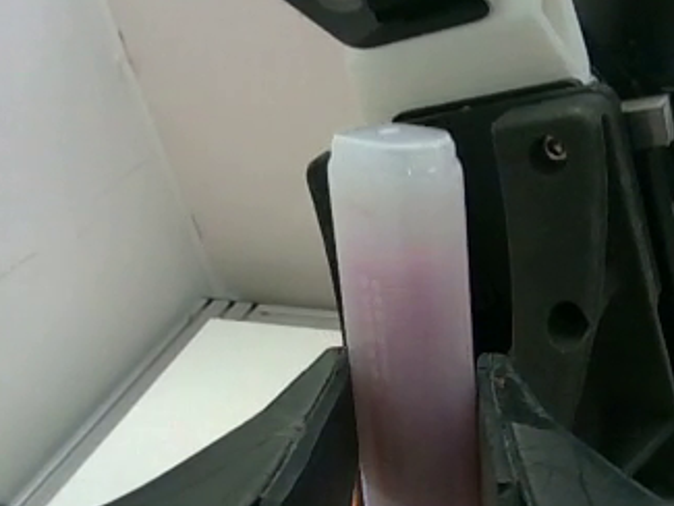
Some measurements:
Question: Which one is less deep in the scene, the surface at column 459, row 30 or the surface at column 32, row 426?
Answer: surface at column 459, row 30

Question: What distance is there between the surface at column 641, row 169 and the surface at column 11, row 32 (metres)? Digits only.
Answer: 0.667

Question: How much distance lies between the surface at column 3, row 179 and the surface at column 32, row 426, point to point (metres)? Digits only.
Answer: 0.222

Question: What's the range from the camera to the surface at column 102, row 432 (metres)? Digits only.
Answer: 0.717

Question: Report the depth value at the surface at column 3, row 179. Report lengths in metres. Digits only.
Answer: 0.719

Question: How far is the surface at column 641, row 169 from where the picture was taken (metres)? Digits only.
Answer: 0.156

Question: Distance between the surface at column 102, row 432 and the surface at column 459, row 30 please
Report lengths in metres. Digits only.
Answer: 0.630

